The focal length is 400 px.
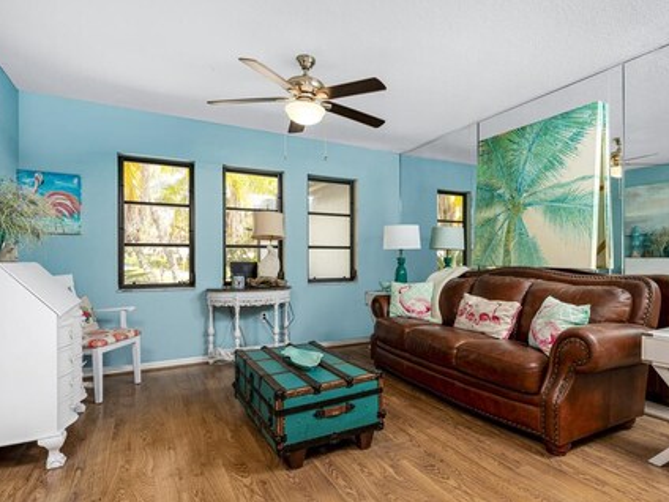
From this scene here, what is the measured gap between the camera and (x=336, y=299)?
5215 millimetres

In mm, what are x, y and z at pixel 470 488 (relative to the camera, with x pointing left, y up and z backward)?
(-666, -1146, -1813)

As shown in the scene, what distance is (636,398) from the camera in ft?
7.45

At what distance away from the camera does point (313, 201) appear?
5.21 metres

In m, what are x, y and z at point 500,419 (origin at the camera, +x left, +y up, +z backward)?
(-1.07, -1.07, -2.38)

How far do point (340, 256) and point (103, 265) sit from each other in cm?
258

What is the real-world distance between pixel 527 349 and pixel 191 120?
4.03 m

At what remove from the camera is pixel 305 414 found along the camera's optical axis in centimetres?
215

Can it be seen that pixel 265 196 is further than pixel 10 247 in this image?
Yes

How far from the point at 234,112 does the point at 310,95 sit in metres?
1.76

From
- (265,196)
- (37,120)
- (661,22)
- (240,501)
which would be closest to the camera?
(240,501)

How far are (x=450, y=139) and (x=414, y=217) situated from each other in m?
1.15

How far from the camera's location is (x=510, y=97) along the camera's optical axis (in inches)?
140

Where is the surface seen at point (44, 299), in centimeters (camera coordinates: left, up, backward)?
(148, -26, -233)

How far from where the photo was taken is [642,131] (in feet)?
9.57

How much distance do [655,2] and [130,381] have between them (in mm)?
4901

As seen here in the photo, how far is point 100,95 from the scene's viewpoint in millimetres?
4048

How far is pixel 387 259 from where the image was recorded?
5.49 metres

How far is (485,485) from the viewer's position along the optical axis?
1.83 m

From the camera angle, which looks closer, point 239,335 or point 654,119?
point 654,119

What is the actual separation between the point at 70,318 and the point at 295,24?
7.35ft

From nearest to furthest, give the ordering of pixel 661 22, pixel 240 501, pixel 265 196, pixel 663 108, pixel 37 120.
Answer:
pixel 240 501
pixel 661 22
pixel 663 108
pixel 37 120
pixel 265 196

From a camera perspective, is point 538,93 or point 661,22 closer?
point 661,22
